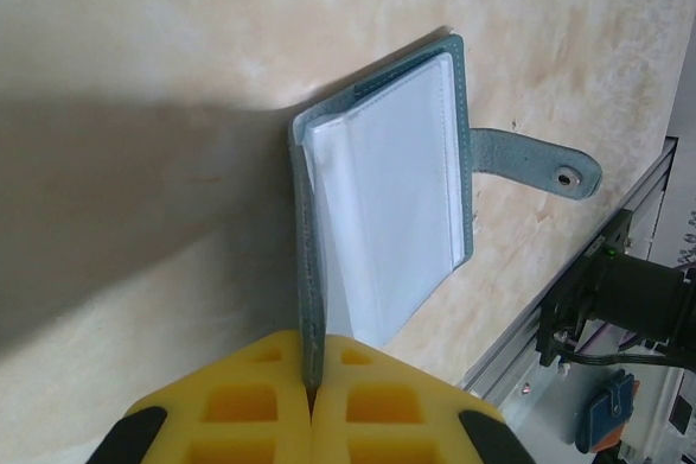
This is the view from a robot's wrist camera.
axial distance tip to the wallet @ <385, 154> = 6.8 cm
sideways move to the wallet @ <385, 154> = 2.3 cm right
